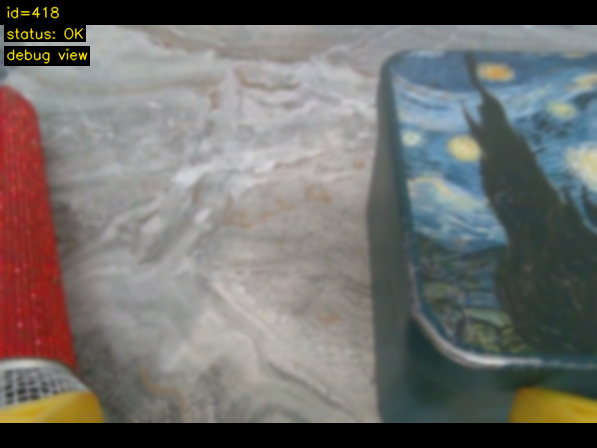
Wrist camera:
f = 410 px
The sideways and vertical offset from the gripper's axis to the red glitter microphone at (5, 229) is 11.7 centimetres to the left and 1.4 centimetres up.
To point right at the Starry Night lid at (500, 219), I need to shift 5.1 centimetres to the right and 3.6 centimetres up.
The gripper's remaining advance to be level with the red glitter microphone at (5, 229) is 7.9 centimetres.
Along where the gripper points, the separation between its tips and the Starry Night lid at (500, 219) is 3.1 centimetres.
